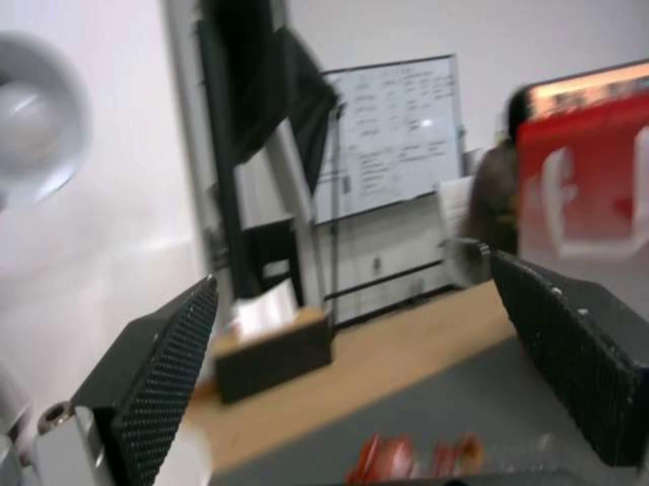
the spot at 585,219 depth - 0.390 meters.
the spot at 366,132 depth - 2.660 meters.
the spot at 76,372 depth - 0.606 meters.
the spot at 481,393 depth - 0.510 meters.
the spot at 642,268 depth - 0.355 meters.
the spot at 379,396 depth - 0.546 meters.
